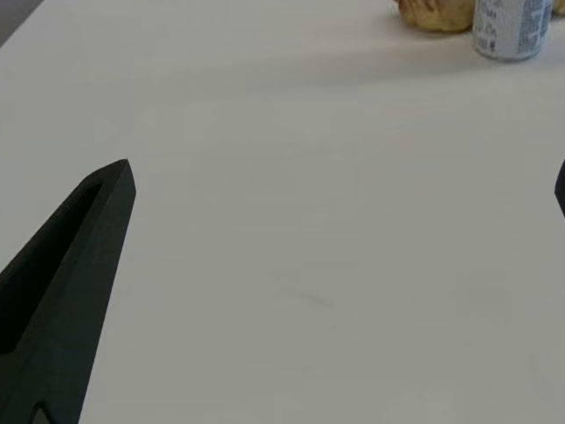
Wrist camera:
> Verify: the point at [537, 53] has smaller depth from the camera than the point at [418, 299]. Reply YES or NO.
NO
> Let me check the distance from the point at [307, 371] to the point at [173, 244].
4.1 inches
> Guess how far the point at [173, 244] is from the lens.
11.4 inches
